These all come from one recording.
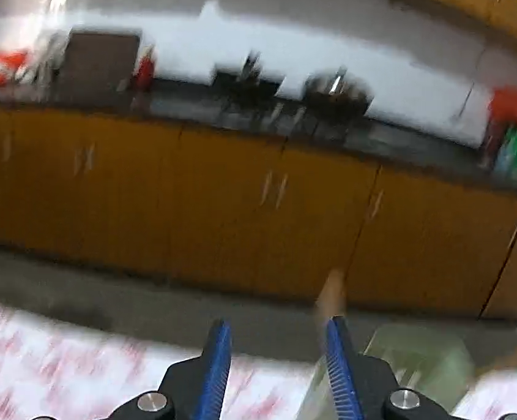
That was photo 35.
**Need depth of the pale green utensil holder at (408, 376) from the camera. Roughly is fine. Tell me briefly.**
0.3 meters.

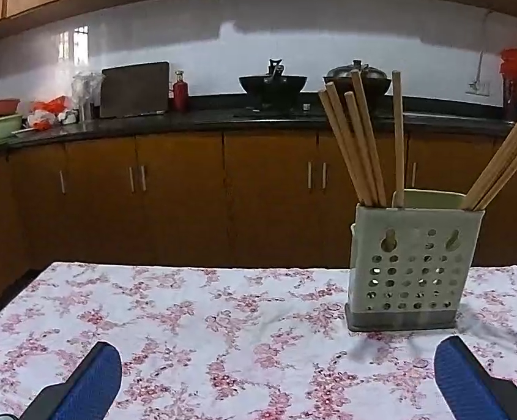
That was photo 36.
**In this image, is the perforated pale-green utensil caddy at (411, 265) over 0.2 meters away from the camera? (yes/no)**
yes

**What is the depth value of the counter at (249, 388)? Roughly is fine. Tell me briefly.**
Maybe 0.3 meters.

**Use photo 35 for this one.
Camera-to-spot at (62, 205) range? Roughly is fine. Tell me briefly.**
Somewhere near 1.5 meters.

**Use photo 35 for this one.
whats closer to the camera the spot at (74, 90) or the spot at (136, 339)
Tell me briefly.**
Looks like the spot at (136, 339).

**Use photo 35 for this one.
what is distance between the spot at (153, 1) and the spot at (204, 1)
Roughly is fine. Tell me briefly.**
Around 0.3 meters.

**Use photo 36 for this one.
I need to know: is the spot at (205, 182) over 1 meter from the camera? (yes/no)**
yes

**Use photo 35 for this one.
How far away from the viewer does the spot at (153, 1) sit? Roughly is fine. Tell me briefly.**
1.7 meters or so.

